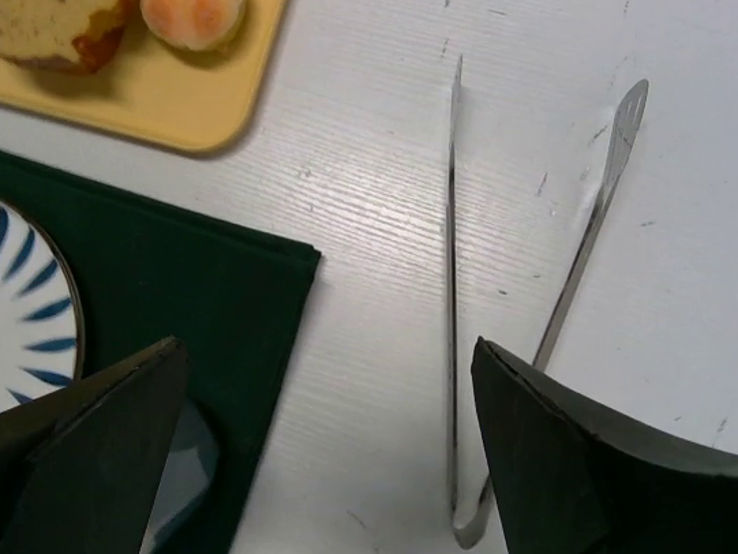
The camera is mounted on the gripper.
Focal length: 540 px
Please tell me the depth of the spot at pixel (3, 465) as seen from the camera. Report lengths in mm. 69mm
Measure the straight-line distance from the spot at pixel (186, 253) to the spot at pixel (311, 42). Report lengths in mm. 156mm
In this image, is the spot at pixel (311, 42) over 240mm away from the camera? yes
